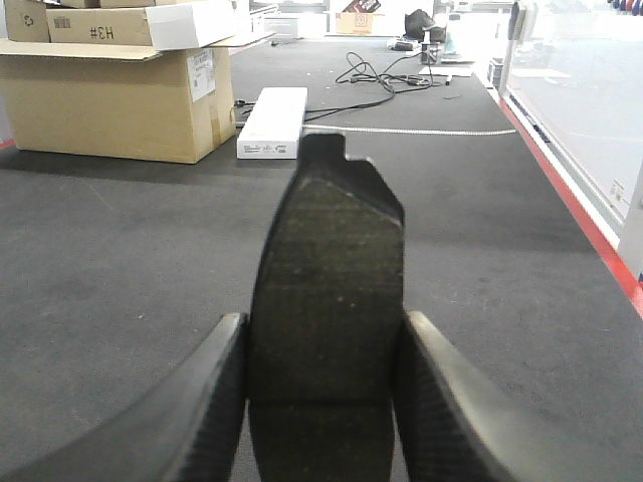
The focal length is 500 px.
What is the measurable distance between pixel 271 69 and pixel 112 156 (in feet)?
4.11

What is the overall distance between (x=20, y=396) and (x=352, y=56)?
90.21 inches

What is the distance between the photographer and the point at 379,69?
2.20 m

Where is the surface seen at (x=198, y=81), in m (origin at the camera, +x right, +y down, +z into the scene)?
(-0.259, -0.304, 1.058)

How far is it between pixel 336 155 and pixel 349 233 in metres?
0.02

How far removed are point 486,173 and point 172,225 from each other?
0.64 metres

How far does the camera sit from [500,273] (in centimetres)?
69.1

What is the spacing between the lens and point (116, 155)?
44.21 inches

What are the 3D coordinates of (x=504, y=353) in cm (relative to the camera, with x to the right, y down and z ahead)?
(20.1, 14.2, 54.6)

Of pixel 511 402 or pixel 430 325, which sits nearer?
pixel 511 402

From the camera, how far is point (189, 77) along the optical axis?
1.02 metres

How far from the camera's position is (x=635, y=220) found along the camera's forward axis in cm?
71.8

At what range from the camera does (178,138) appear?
1071 mm

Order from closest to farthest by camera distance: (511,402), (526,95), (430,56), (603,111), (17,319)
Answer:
1. (511,402)
2. (17,319)
3. (603,111)
4. (526,95)
5. (430,56)

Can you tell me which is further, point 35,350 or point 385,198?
point 35,350

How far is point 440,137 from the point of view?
127.1 centimetres

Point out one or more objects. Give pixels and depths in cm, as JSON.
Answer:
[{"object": "cardboard box", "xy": [110, 95], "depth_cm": 105.6}, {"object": "white carton", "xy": [273, 119], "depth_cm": 124.4}]

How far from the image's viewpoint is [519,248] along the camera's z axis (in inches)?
29.79
